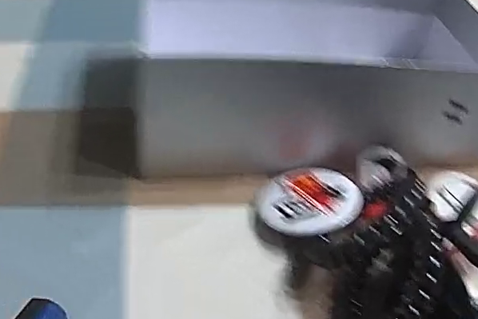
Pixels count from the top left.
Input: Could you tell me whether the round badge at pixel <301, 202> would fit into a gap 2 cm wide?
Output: No.
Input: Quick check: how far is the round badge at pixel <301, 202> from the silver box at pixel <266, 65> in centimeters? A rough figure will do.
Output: 6
